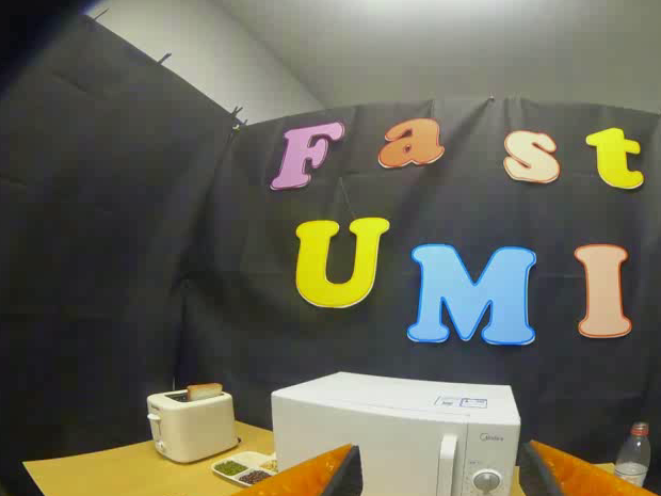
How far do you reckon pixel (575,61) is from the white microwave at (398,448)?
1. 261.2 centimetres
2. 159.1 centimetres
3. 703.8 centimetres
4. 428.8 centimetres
1
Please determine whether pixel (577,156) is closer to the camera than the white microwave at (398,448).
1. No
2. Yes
1
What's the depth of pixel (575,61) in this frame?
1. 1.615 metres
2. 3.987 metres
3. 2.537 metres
1
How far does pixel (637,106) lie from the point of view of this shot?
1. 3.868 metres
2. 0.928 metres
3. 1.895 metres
2
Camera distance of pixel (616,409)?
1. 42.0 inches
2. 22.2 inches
2
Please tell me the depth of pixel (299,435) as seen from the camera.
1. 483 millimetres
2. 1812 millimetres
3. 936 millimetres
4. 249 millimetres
1
